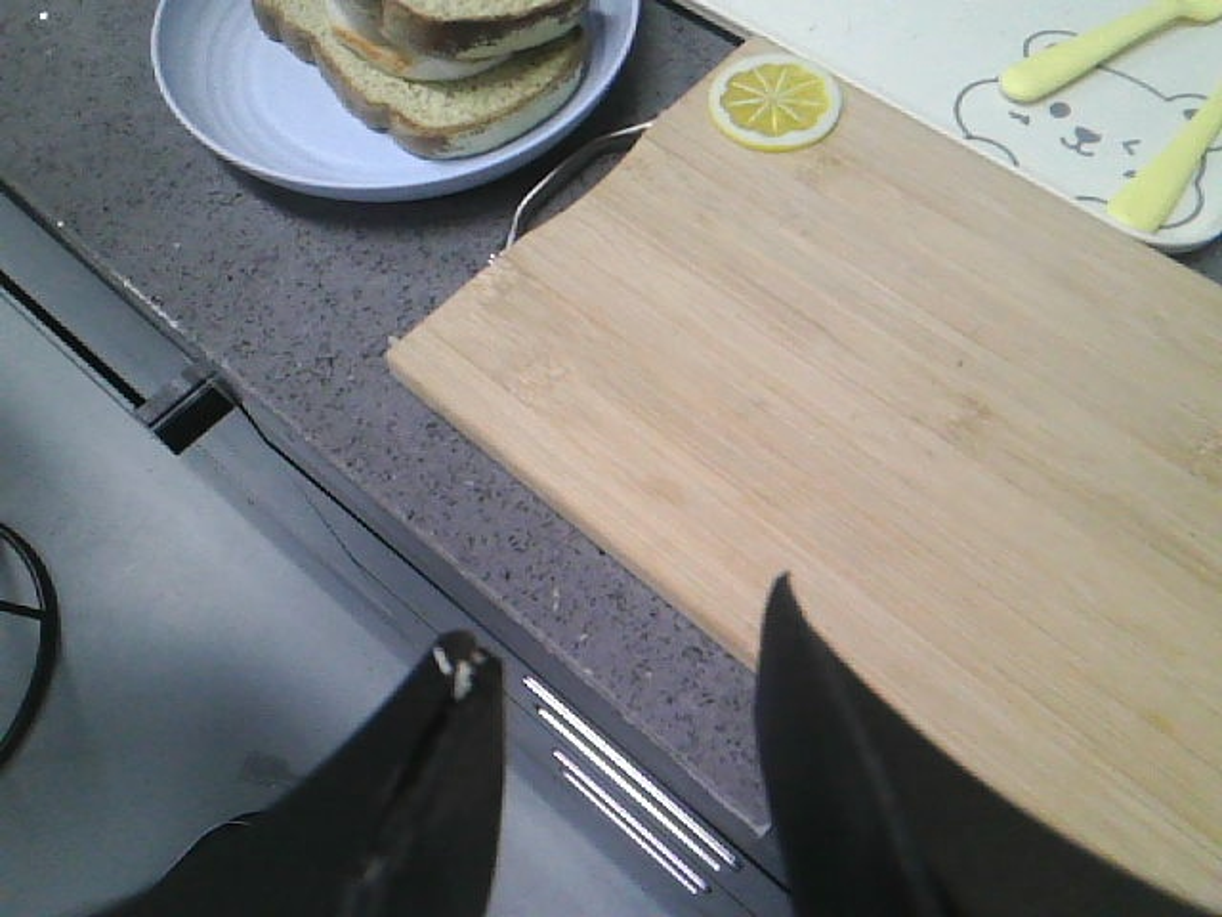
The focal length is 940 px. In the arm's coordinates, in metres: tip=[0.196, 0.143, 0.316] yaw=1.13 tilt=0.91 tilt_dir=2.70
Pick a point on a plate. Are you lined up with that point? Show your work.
Plate: pixel (260, 106)
Where the gripper would land, going straight down: (633, 884)
Gap right in the picture ~ -0.168 m
Gap up in the picture ~ 0.338 m
Picture right, in the arm's axes = (cos(yaw), sin(yaw)) = (cos(1.13), sin(1.13)) = (0.427, 0.904)
Picture up, in the arm's axes = (-sin(yaw), cos(yaw)) = (-0.904, 0.427)
Move = gap right * picture right + gap up * picture up = -0.168 * (0.427, 0.904) + 0.338 * (-0.904, 0.427) = (-0.377, -0.008) m
Target = tip + move = (0.196, 0.143) + (-0.377, -0.008) = (-0.181, 0.135) m
Distance to move = sqrt((-0.377)**2 + (-0.008)**2) = 0.377 m
Lined up (within 0.02 m)? 0.377 >= 0.02, so no
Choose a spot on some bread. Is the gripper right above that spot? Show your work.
Bread: pixel (468, 115)
Where the gripper would land, going straight down: (633, 884)
Gap right in the picture ~ -0.065 m
Gap up in the picture ~ 0.307 m
Picture right, in the arm's axes = (cos(yaw), sin(yaw)) = (cos(1.13), sin(1.13)) = (0.427, 0.904)
Picture up, in the arm's axes = (-sin(yaw), cos(yaw)) = (-0.904, 0.427)
Move = gap right * picture right + gap up * picture up = -0.065 * (0.427, 0.904) + 0.307 * (-0.904, 0.427) = (-0.305, 0.072) m
Target = tip + move = (0.196, 0.143) + (-0.305, 0.072) = (-0.109, 0.215) m
Distance to move = sqrt((-0.305)**2 + 0.072**2) = 0.313 m
Lined up (within 0.02 m)? 0.313 >= 0.02, so no
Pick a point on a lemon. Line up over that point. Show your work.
Lemon: pixel (774, 104)
Where the gripper would land, going straight down: (633, 884)
Gap right in the picture ~ 0.071 m
Gap up in the picture ~ 0.310 m
Picture right, in the arm's axes = (cos(yaw), sin(yaw)) = (cos(1.13), sin(1.13)) = (0.427, 0.904)
Picture up, in the arm's axes = (-sin(yaw), cos(yaw)) = (-0.904, 0.427)
Move = gap right * picture right + gap up * picture up = 0.071 * (0.427, 0.904) + 0.310 * (-0.904, 0.427) = (-0.250, 0.197) m
Target = tip + move = (0.196, 0.143) + (-0.250, 0.197) = (-0.054, 0.340) m
Distance to move = sqrt((-0.250)**2 + 0.197**2) = 0.318 m
Lined up already (within 0.02 m)? 0.318 >= 0.02, so no
